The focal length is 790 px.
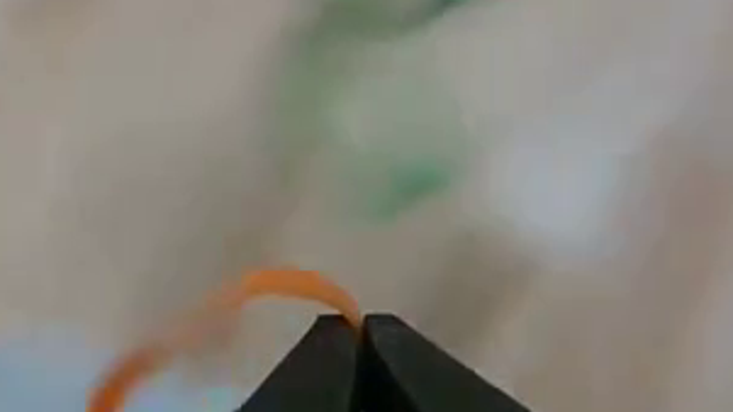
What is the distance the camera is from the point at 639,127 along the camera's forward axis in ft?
0.868

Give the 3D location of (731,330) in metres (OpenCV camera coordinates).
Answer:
(0.117, 0.040, 0.267)

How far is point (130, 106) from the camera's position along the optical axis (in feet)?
0.872

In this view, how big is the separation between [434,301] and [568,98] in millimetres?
79

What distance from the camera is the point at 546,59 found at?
0.264 metres

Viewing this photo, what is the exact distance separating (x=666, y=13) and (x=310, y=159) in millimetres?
124

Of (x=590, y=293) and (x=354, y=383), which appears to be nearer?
(x=354, y=383)

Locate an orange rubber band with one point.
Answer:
(210,323)

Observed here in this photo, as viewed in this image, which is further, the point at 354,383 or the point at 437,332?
the point at 437,332

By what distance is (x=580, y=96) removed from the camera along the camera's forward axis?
0.868ft

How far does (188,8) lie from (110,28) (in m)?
0.028

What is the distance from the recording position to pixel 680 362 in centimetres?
26.7

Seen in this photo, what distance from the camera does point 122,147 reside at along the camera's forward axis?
0.873 ft

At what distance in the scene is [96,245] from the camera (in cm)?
26.6

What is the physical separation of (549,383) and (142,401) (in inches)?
5.41

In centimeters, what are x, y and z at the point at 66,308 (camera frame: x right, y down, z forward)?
(-10.5, 3.6, 26.7)

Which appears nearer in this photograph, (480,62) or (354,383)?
(354,383)

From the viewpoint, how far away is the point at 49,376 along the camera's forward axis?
10.51 inches
